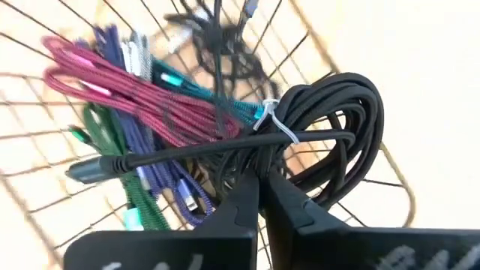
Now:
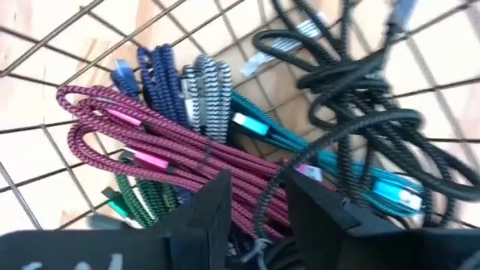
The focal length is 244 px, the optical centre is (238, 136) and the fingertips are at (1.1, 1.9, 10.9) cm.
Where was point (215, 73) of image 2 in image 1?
[142, 41]
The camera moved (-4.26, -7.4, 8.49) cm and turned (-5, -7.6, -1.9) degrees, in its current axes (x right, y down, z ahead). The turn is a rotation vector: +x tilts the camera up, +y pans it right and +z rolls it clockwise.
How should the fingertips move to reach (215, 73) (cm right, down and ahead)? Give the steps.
Same point in image 1: (142, 41)
Lens distortion: small
Corrected for the turn = (142, 41) rotated by (5, 7.6, 1.9) degrees = (178, 18)
Disparity in y = 18 - 73 = -55 px
Pixels from centre = 18 - 136 = -118 px
Depth = (focal length * move down - pixels from centre * move ahead) / disparity = (244 * (-7.4) - (-118) * 8.49) / (-55) = (-1805.6 - (-1001.82)) / (-55) = -803.78 / (-55) = 14.6 cm
Right of the camera = (x - centre x) * depth / focal length = (215 - 238) * 14.6 / 244 = -1.4 cm
Down from the camera = (y - centre y) * depth / focal length = (73 - 136) * 14.6 / 244 = -3.8 cm
Offset = (right, down, depth) - fingertips = (-1.4, -3.8, 14.6) - (1.1, 1.9, 10.9) = (-2.5, -5.7, 3.7) cm
Between the fingers? no
